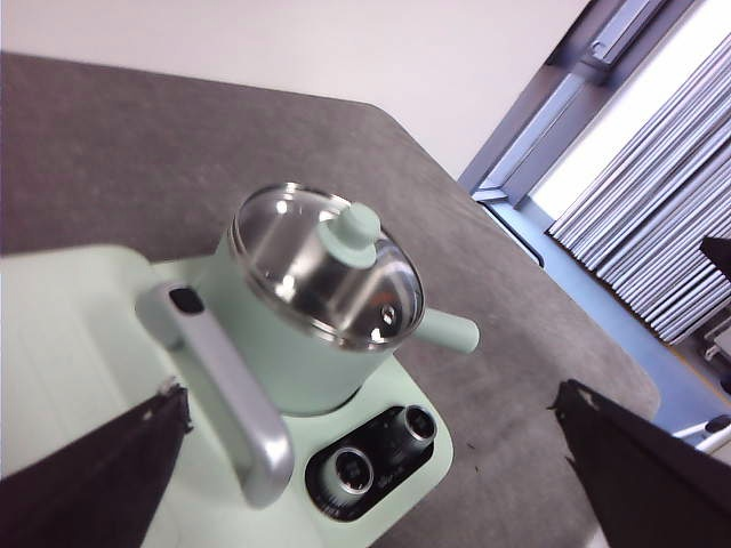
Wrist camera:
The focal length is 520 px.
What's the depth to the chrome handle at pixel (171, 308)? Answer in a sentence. The camera is separated from the chrome handle at pixel (171, 308) by 30.0 centimeters.
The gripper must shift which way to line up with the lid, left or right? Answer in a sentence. For alignment with the lid, the direction of travel is left.
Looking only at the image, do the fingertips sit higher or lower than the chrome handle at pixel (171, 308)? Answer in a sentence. In the image, the fingertips appear lower than the chrome handle at pixel (171, 308).
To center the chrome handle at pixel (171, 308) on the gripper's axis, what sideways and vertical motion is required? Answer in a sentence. The in-plane displacement from the gripper axis to the chrome handle at pixel (171, 308) amounts to 11.8 centimeters to the left and 5.3 centimeters down.
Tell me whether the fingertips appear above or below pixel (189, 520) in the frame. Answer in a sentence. In the frame, the fingertips are above pixel (189, 520).
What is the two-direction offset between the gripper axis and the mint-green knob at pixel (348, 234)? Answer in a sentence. In the end effector's frame, pointing the fingers straight at the mint-green knob at pixel (348, 234) calls for a shift of 1.9 centimeters to the left and 2.9 centimeters down.
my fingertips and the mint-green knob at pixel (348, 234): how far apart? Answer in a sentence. The distance from the fingertips to the mint-green knob at pixel (348, 234) is 24.4 centimeters.
